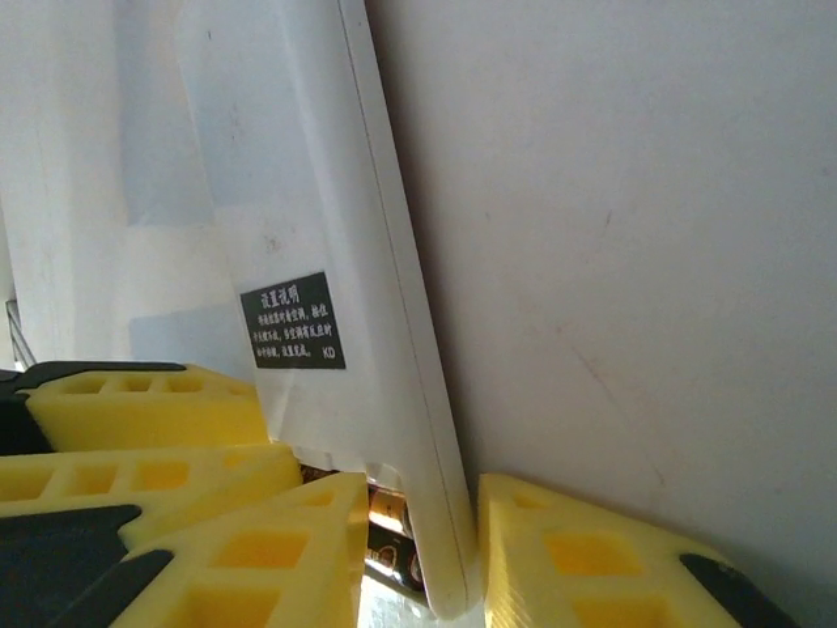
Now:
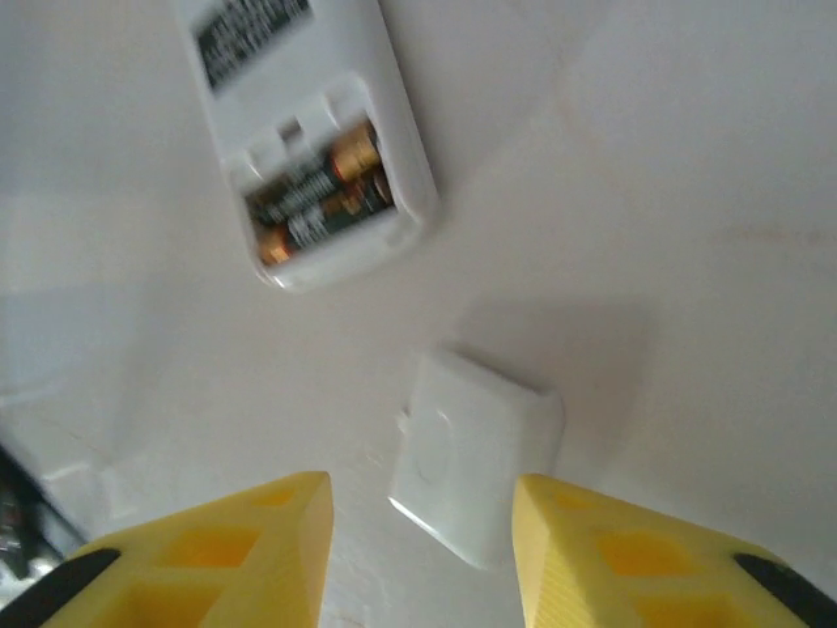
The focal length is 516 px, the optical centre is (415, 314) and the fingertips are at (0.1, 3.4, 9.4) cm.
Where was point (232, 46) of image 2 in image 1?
[274, 345]
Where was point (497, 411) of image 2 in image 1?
out of view
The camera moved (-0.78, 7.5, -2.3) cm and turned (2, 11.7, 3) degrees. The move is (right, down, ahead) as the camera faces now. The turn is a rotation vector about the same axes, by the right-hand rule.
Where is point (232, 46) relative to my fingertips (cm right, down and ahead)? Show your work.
In image 1: (274, 345)
Lens distortion: small
With the camera's turn undone = (274, 345) rotated by (-2, -11.7, -3) degrees = (154, 377)
Parallax in y = 377 − 46 = 331 px
Pixels from centre = 377 − 314 = 63 px
Depth = (focal length × move down − pixels from centre × move ahead) ÷ parallax = (516 × 7.5 − 63 × (-2.3)) ÷ 331 = (3870 − (-144.9)) ÷ 331 = 4014.9 ÷ 331 = 12.1 cm
Right of the camera ≈ -4.4 cm
Down from the camera ≈ -6.4 cm
From the fingertips = (right, down, depth) − fingertips = (-4.4, -6.4, 12.1) − (0.1, 3.4, 9.4) = (-4.5, -9.8, 2.7) cm
Between the fingers? no
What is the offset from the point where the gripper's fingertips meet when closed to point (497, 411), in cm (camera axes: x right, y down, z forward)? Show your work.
In image 1: out of view, so can't triangulate
Estimated depth ≈ 11.4 cm
Right of the camera = (x − centre x) × depth ÷ focal length = (497 − 415) × 11.4 ÷ 516 = 1.8 cm
Down from the camera = (y − centre y) × depth ÷ focal length = (411 − 314) × 11.4 ÷ 516 = 2.1 cm
From the fingertips = (right, down, depth) − fingertips = (1.8, 2.1, 11.4) − (0.1, 3.4, 9.4) = (1.7, -1.3, 2.0) cm
Between the fingers? no
